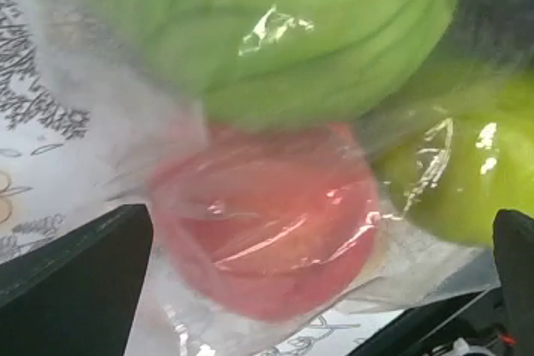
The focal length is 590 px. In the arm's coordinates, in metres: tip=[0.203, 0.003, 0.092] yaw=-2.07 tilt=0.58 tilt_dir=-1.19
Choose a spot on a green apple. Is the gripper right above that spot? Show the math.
Green apple: pixel (479, 141)
Going straight down, the gripper lands at: (295, 189)
Offset right in the image ≈ 0.062 m
Offset up in the image ≈ 0.003 m
Image right, in the arm's axes = (cos(yaw), sin(yaw)) = (cos(-2.07), sin(-2.07)) = (-0.479, -0.878)
Image up, in the arm's axes = (-sin(yaw), cos(yaw)) = (0.878, -0.479)
Move = offset right × image right + offset up × image up = 0.062 × (-0.479, -0.878) + 0.003 × (0.878, -0.479) = (-0.027, -0.056) m
Target = tip + move = (0.203, 0.003) + (-0.027, -0.056) = (0.176, -0.053) m
Length of the move = √((-0.027)² + (-0.056)²) = 0.062 m
Lined up (within 0.02 m)? 0.062 ≥ 0.02, so no
